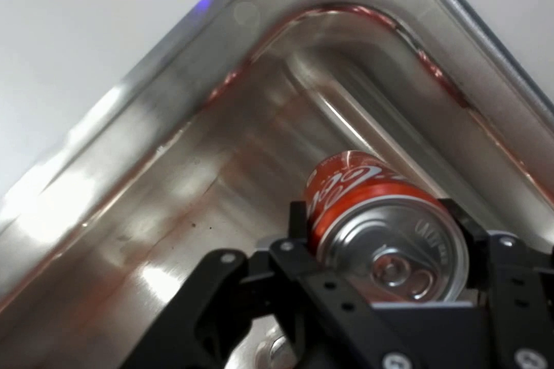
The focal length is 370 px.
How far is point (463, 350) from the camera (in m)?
0.080
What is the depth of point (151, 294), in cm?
29.7
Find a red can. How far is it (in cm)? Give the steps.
Location: (392, 241)
Opposite edges: (356, 277), (417, 186)
Size in pixels = √((417 − 356)² + (277 − 186)²) = 110 px
True size ≈ 4.2 cm
Depth = focal length × true size ÷ size in pixels = 370 × 4.2 ÷ 110 = 14.1 cm
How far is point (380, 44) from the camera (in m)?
0.197
